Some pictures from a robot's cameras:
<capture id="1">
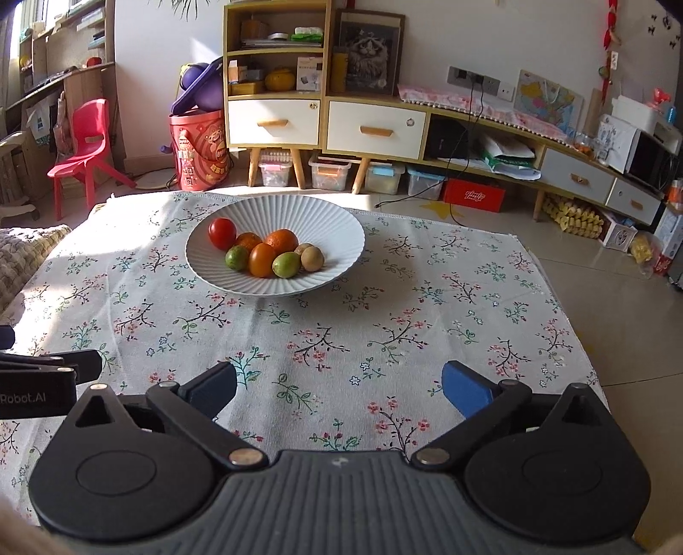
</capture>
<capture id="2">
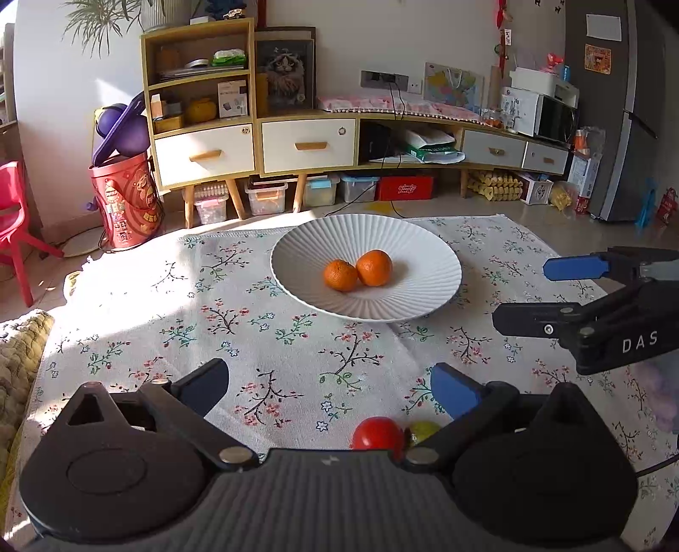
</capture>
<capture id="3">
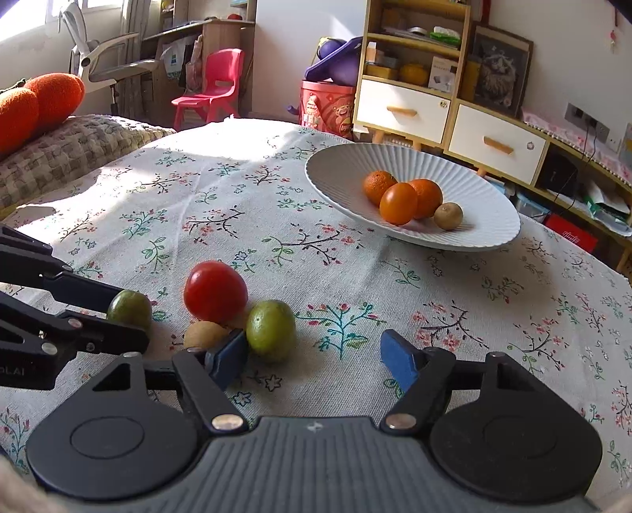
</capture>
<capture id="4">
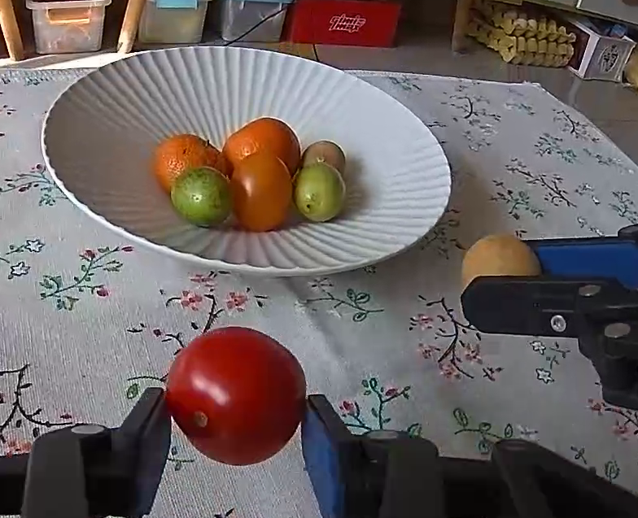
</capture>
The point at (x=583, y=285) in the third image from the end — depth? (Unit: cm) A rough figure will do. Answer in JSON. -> {"value_cm": 39}
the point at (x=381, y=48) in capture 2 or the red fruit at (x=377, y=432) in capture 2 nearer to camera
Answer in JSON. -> {"value": "red fruit at (x=377, y=432) in capture 2"}
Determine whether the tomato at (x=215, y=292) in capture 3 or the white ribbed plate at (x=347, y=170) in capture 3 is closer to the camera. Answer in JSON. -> {"value": "tomato"}
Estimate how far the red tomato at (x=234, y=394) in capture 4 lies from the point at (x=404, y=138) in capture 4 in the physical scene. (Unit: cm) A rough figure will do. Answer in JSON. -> {"value_cm": 24}
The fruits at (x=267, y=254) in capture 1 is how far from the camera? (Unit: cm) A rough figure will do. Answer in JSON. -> {"value_cm": 33}
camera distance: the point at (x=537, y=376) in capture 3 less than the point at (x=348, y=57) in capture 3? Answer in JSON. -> {"value": true}
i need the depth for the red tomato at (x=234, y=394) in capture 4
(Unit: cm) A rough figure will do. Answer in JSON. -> {"value_cm": 14}
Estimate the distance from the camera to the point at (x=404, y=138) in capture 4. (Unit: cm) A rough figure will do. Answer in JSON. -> {"value_cm": 34}
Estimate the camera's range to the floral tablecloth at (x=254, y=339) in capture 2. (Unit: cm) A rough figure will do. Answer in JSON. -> {"value_cm": 29}
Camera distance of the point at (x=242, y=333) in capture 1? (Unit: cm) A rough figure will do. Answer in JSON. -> {"value_cm": 29}
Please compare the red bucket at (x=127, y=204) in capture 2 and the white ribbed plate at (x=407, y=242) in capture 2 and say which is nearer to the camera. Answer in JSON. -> {"value": "white ribbed plate"}
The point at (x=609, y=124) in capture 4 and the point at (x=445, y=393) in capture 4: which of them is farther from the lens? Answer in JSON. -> {"value": "point at (x=609, y=124) in capture 4"}
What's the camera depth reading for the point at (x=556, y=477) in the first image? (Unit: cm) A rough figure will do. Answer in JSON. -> {"value_cm": 4}
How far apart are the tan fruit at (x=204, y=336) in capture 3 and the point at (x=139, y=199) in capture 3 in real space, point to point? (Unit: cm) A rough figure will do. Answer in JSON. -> {"value_cm": 21}
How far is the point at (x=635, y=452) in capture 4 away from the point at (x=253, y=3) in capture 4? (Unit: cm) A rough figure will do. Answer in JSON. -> {"value_cm": 121}
